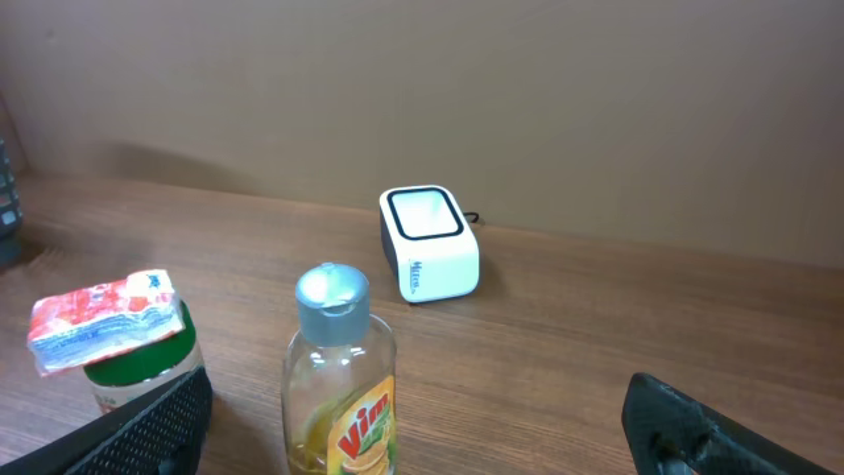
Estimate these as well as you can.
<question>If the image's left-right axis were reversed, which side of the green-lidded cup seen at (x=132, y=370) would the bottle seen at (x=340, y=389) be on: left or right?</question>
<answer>left</answer>
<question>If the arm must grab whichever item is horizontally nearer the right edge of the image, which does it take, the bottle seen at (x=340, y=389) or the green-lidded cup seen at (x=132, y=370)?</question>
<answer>the bottle</answer>
